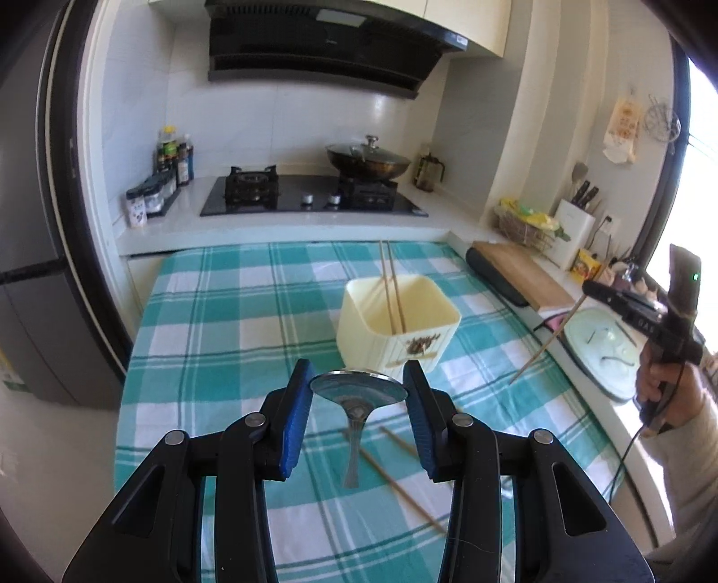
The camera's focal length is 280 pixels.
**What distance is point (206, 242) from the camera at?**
0.644 metres.

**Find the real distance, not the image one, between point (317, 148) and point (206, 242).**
0.733 metres.

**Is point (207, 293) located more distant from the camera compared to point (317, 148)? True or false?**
False.

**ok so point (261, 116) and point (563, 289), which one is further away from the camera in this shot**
Point (261, 116).

